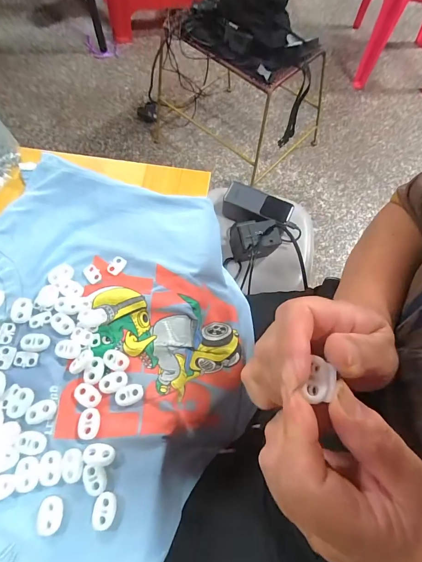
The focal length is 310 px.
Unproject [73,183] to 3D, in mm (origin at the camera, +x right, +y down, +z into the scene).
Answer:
(-141, -101, 333)

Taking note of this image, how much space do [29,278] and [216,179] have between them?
2.750 ft

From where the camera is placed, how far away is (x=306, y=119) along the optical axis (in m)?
1.184

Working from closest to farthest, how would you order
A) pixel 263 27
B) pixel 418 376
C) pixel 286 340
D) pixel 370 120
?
1. pixel 286 340
2. pixel 418 376
3. pixel 263 27
4. pixel 370 120

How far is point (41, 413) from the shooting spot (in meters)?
0.252

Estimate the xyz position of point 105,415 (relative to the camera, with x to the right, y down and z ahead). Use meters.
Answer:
(-0.083, 0.107, 0.255)

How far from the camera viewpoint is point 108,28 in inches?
58.35

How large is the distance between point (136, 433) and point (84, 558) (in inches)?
3.19

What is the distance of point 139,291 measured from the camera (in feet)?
0.974

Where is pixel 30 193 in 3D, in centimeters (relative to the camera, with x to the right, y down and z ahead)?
(-18.2, -8.9, 33.1)

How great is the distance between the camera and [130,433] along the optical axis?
9.73 inches

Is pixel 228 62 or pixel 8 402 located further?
pixel 228 62

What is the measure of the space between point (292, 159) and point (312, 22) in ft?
3.019

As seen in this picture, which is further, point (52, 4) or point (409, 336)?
point (52, 4)

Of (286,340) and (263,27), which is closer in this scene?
(286,340)

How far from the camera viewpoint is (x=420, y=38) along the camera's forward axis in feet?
4.450

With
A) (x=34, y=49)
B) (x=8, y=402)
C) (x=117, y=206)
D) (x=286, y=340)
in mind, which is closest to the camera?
(x=286, y=340)

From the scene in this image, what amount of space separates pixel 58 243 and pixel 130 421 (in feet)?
0.597

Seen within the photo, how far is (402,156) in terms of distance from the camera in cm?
110.1

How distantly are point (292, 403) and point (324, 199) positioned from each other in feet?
3.265

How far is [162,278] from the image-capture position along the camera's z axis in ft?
0.994

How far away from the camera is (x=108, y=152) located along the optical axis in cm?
110.9

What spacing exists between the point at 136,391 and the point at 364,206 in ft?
3.292
